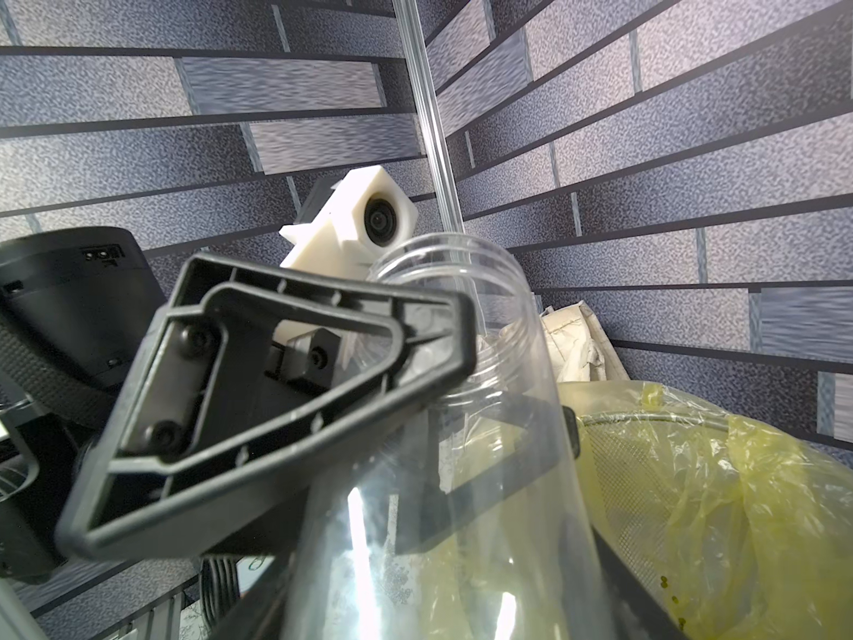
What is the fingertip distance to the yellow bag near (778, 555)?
27.4 cm

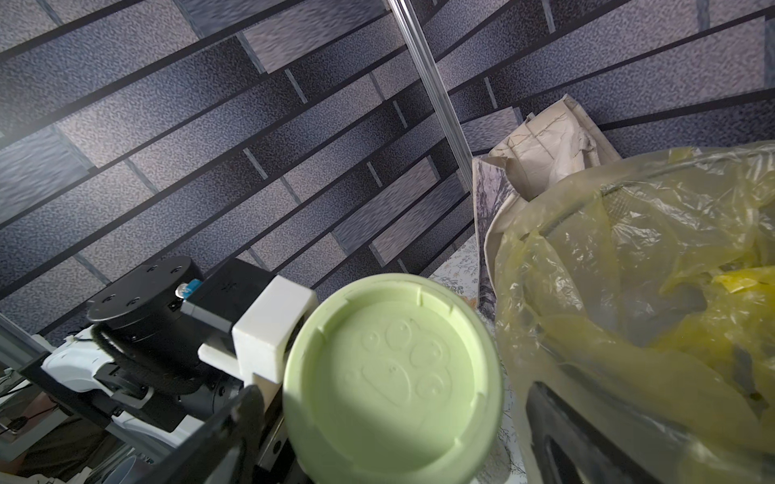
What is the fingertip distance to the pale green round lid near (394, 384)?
0.6 cm

